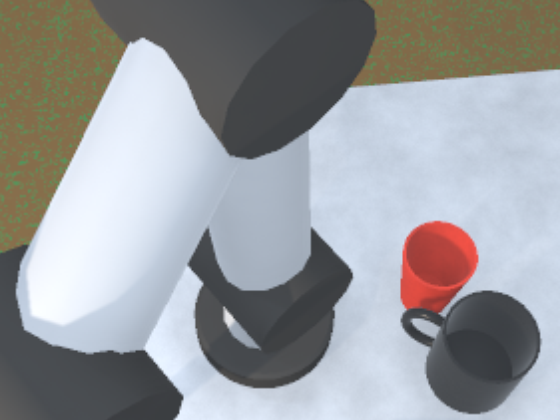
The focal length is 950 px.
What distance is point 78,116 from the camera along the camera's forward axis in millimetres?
1920

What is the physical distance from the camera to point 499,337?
89.9 cm

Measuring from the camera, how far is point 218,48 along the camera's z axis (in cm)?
43.5

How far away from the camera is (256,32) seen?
42.8 cm

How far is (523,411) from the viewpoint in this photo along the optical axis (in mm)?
878

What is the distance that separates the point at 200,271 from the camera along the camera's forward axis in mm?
781

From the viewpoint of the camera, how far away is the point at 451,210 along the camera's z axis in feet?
3.213

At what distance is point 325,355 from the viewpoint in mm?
900

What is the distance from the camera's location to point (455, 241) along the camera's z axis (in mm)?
879
